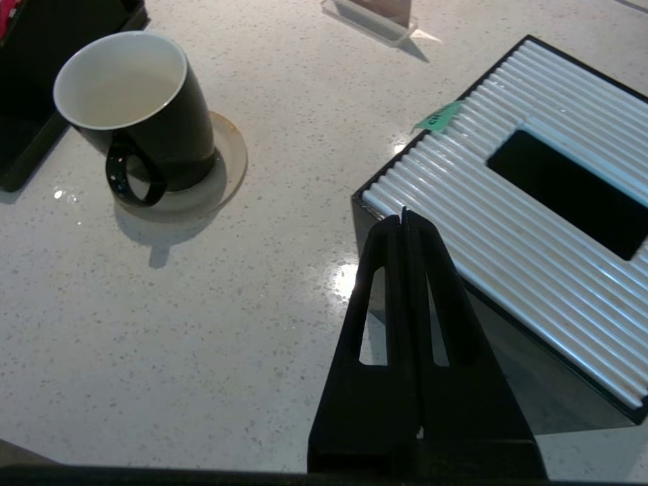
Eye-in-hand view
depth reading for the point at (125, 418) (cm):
30.3
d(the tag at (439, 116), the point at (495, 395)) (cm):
15.1
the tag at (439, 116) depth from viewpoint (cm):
19.4
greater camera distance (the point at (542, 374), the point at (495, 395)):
point at (542, 374)
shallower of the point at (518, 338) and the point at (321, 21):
point at (518, 338)
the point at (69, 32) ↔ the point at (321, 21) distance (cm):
23.2
